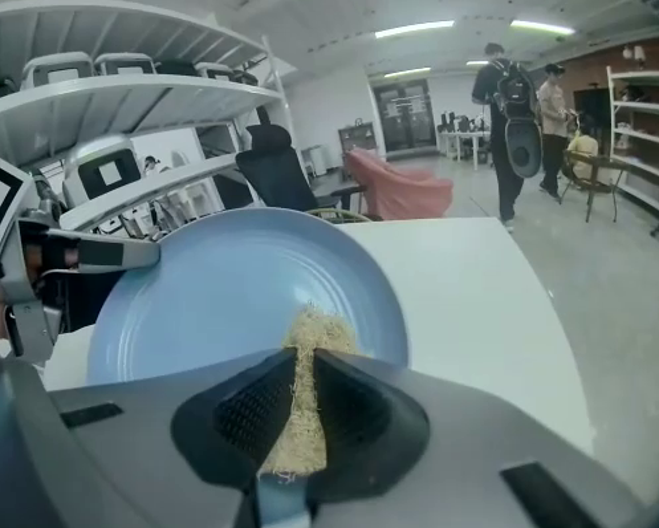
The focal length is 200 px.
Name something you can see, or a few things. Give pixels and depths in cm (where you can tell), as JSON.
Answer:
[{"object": "plate", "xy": [219, 281]}, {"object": "backpack", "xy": [515, 93]}, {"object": "pink-draped seat", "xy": [399, 189], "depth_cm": 120.8}, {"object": "sponge", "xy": [313, 334]}]

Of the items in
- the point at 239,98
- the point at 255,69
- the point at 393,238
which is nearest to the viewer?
the point at 393,238

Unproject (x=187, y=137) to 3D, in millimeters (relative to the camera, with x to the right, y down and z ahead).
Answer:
(-2547, -2303, 2702)

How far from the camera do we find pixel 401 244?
1.007ft

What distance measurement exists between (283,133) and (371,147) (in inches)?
169.10

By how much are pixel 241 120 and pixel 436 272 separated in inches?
79.95

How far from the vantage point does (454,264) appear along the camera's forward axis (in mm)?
242

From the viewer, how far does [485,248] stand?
24.5cm

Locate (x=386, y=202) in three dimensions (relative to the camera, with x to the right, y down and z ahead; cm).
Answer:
(38.6, -40.8, 128.8)

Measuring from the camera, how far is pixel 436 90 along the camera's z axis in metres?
3.863

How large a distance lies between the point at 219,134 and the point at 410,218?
196.38 inches

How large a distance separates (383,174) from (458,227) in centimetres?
101.1

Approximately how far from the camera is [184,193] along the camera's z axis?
10.148 ft

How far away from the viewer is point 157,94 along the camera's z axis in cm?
54.1

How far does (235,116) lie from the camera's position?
1402 millimetres

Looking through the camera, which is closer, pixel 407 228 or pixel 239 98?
pixel 407 228

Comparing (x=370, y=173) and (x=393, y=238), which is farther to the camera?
(x=370, y=173)

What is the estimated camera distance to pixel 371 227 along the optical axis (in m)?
0.373
